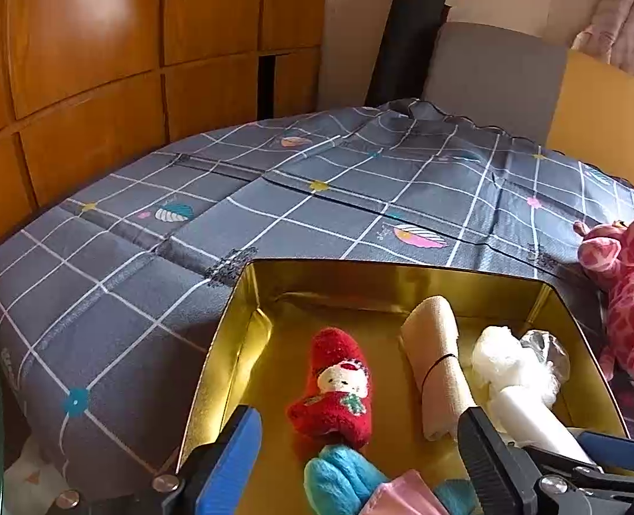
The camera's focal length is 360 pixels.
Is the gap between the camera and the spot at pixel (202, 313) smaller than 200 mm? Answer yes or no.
No.
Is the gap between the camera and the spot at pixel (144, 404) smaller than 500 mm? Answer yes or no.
Yes.
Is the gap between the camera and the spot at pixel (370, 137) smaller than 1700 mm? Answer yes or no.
Yes.
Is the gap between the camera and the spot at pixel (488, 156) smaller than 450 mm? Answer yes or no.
No.
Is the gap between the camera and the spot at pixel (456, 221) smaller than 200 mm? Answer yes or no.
No.
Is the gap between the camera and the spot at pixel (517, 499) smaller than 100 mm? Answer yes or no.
Yes.
